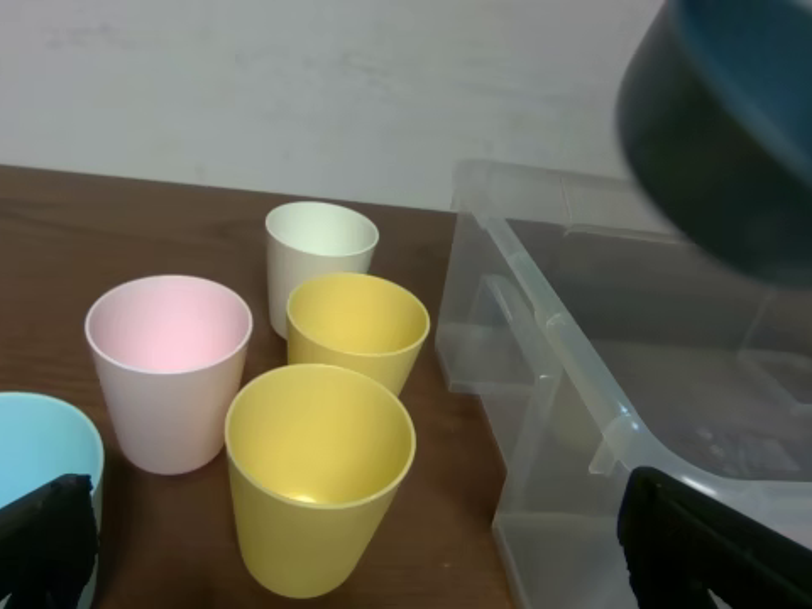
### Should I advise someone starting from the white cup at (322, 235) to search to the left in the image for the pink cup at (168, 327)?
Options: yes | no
yes

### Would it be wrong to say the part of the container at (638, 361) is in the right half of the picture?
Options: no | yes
no

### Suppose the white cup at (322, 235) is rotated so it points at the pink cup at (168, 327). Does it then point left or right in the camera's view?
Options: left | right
left

